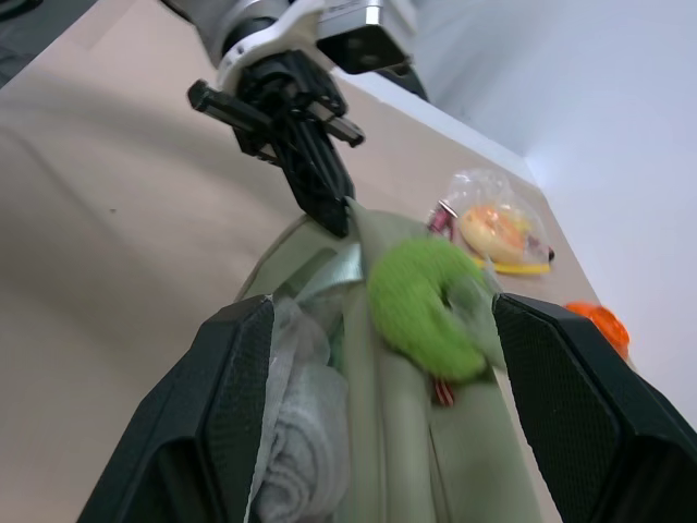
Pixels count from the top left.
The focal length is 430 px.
Depth to point x=621, y=174, please. (in centimetres) Just the number.
Answer:
69.5
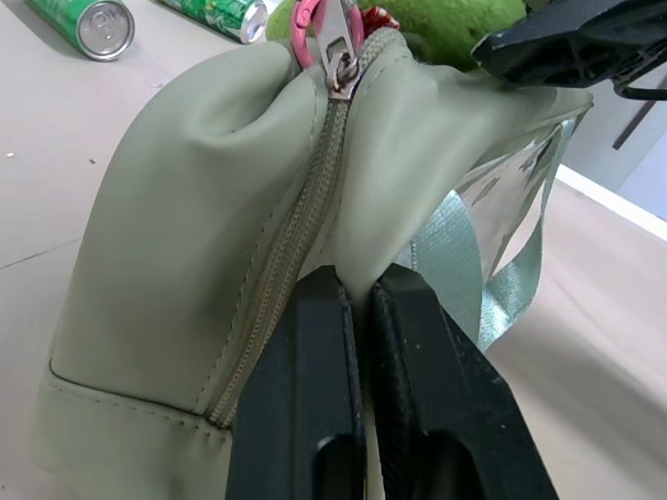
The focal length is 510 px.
Depth to point x=351, y=63, please. (in centimetres) Just the number.
Answer:
10.7
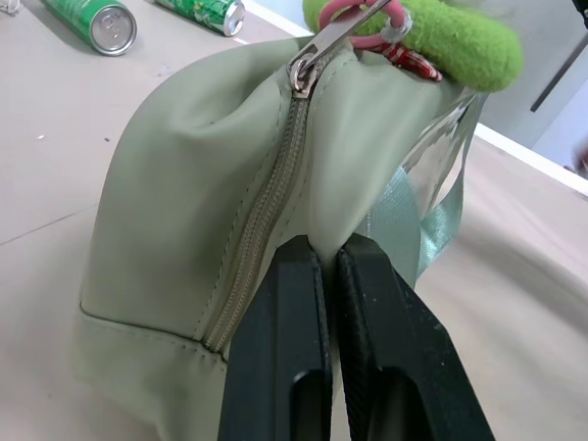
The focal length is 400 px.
Depth to the zipper near x=265, y=225, please. (in centimetres) Just the number.
Answer:
10.7
